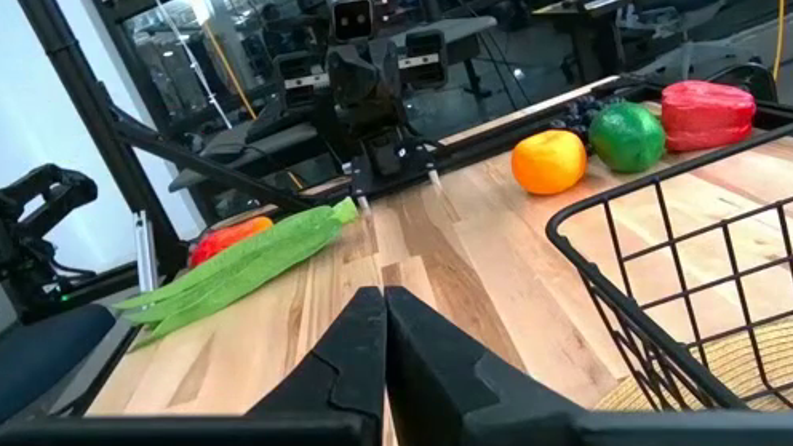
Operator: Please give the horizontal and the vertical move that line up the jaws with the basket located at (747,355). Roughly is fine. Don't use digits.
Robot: right twenty-two centimetres, then down twelve centimetres
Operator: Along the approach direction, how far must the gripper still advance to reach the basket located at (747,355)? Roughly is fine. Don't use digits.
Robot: fifteen centimetres
